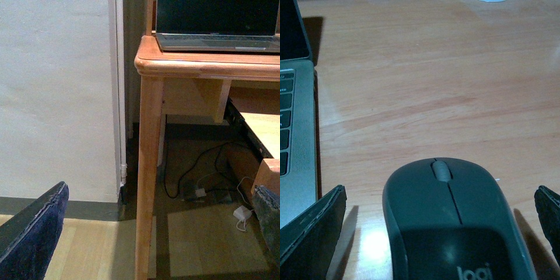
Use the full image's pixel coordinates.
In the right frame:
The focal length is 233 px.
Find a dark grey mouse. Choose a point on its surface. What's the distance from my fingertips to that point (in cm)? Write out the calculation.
Where the fingertips would meet: at (437, 195), depth ~ 10.0 cm
Dark grey mouse: at (451, 224), depth ~ 8.7 cm
Ahead = object depth - fingertip depth = 8.7 - 10.0 = -1.3 cm
Right of the fingertips ~ 0.4 cm
Down from the fingertips ~ 0.8 cm
Straight-line distance = sqrt(ahead**2 + right**2 + down**2) = sqrt((-1.3)**2 + 0.4**2 + 0.8**2) = 1.6 cm
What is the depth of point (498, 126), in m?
0.185
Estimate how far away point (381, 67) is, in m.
0.234
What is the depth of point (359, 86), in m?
0.211
